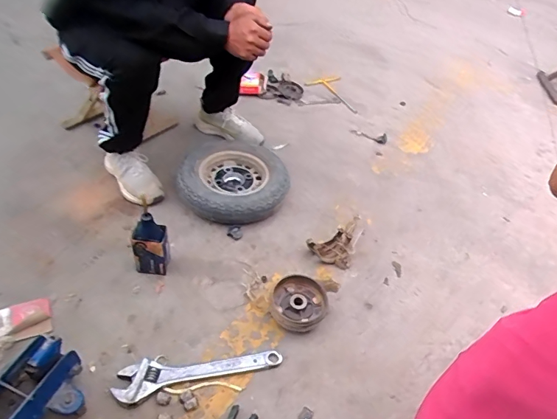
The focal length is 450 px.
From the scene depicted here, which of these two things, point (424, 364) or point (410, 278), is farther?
point (410, 278)

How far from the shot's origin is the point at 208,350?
3.357 feet

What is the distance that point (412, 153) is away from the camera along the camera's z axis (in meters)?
1.604

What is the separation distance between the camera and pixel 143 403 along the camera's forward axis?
0.913m

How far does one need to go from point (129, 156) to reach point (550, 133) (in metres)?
1.621

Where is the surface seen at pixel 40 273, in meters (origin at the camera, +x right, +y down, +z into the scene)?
(-0.594, 0.159, 1.109)

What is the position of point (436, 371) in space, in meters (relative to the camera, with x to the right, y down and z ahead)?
(0.358, 0.366, 1.007)

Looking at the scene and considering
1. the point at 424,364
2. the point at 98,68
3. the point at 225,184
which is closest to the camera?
the point at 424,364

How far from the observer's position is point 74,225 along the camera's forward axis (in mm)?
1217

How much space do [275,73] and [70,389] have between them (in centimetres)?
144.8

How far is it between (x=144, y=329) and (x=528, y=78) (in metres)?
2.019

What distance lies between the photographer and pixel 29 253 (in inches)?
44.94

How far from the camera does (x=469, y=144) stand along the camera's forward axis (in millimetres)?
1700

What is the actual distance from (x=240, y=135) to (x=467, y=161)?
832 millimetres

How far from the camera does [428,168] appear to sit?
156.7cm

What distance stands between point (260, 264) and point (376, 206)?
440 millimetres

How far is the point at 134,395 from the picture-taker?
0.906 m

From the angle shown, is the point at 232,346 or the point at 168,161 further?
the point at 168,161

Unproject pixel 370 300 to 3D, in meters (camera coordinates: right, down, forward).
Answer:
(0.237, 0.233, 1.140)

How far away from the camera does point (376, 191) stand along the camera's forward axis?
1454 millimetres

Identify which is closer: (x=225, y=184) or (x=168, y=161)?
(x=225, y=184)

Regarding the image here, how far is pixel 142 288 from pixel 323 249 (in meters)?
0.480

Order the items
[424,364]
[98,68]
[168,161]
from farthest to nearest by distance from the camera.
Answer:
[168,161]
[98,68]
[424,364]
